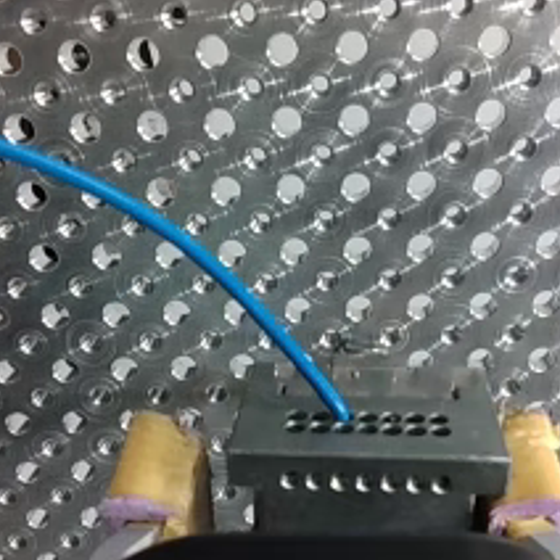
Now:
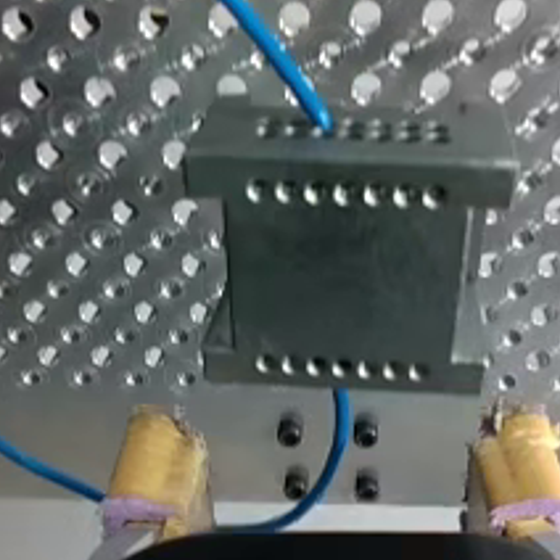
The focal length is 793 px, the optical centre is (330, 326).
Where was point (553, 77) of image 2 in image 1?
[525, 299]
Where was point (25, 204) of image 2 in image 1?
[37, 415]
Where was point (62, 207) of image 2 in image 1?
[72, 417]
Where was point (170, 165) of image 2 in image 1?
[177, 376]
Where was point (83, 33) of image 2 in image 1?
[104, 265]
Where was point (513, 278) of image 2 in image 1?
hidden
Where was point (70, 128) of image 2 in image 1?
[86, 346]
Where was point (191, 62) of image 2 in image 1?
[202, 288]
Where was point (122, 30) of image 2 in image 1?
[140, 263]
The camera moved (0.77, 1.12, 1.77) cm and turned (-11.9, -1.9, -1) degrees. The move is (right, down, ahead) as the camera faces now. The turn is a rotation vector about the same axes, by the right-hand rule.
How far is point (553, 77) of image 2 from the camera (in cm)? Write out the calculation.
Same point in image 1: (525, 299)
Lens distortion: small
Without the rotation = (525, 299) rotated by (11.9, 1.9, 1) degrees = (561, 133)
Disparity in y = 133 - 77 = 56 px
Pixels from centre = 133 - 326 = -193 px
Depth = (focal length * move down - pixels from centre * move ahead) / disparity = (793 * 1.12 - (-193) * 1.77) / 56 = (888.16 - (-341.61)) / 56 = 1229.77 / 56 = 22.0 cm
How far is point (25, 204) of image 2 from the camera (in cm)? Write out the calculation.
Same point in image 1: (37, 415)
Lens distortion: small
Without the rotation = (37, 415) rotated by (11.9, 1.9, 1) degrees = (67, 245)
Disparity in x = 67 - 25 = 42 px
Pixels from centre = 67 - 330 = -263 px
Depth = (focal length * move right - pixels from centre * move ahead) / disparity = (793 * 0.77 - (-263) * 1.77) / 42 = (610.61 - (-465.51)) / 42 = 1076.12 / 42 = 25.6 cm
